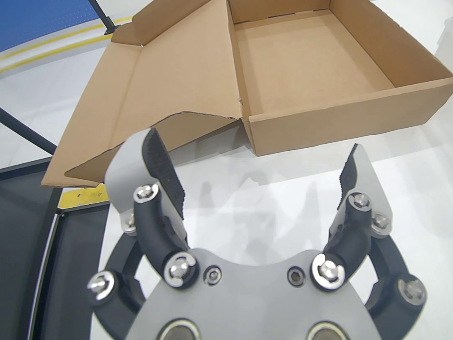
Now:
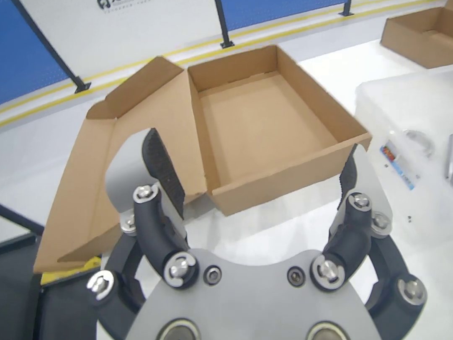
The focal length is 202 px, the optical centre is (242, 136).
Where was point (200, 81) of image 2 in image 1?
[237, 13]
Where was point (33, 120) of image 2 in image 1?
[63, 59]
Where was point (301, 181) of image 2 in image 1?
[354, 129]
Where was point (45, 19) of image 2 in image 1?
out of view
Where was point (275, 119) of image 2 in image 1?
[324, 60]
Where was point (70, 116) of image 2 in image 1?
[98, 57]
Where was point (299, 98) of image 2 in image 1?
[357, 40]
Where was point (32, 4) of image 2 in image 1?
out of view
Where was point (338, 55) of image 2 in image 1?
[408, 1]
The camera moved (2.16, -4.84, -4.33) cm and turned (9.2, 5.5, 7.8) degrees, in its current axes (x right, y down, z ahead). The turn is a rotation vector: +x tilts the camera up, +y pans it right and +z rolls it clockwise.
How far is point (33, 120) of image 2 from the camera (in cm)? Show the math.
Same point in image 1: (63, 59)
Lens distortion: too large to triangulate
Depth by eye ~ 154.1 cm
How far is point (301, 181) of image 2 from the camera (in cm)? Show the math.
Same point in image 1: (354, 129)
Lens distortion: small
Without the rotation = (354, 129) rotated by (-9.2, -5.5, -7.8) degrees = (330, 148)
Disparity in y = 148 - 181 = -33 px
Pixels from centre = 148 - 136 = 12 px
Depth = (focal length * move down - pixels from centre * move ahead) / disparity = (202 * (-4.84) - 12 * (-4.33)) / (-33) = (-977.68 - (-51.96)) / (-33) = -925.72 / (-33) = 28.1 cm
